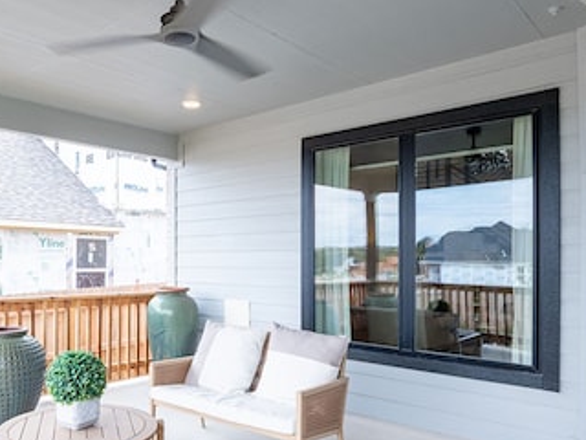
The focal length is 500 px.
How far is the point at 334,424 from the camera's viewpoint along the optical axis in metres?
3.28

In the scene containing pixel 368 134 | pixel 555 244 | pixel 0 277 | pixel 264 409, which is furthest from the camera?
pixel 0 277

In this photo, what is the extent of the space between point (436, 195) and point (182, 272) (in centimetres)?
304

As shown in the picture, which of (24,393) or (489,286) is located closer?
(24,393)

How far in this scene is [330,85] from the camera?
4.67 m

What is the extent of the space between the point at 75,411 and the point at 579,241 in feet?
11.3

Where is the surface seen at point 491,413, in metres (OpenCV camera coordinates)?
(1.43, 1.46, 3.99)

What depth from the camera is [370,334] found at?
467cm

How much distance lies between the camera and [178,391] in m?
3.54

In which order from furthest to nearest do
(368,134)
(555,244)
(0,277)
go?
(0,277) > (368,134) > (555,244)

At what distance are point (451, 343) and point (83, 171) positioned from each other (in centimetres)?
990

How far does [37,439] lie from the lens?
88.5 inches

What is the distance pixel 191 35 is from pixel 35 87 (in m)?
2.39

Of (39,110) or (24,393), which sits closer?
(24,393)

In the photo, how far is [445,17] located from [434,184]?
137 cm

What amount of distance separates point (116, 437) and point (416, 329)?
2.79 m

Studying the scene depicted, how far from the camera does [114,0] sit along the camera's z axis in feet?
9.53

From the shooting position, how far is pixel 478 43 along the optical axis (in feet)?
13.0

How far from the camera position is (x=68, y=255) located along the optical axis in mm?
8527

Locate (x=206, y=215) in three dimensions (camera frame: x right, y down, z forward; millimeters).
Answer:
(-1050, -47, 5781)

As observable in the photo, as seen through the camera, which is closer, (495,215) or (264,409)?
(264,409)

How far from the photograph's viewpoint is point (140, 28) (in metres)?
3.28

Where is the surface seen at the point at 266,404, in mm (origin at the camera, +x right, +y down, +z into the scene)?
(-193, 1244, 3296)
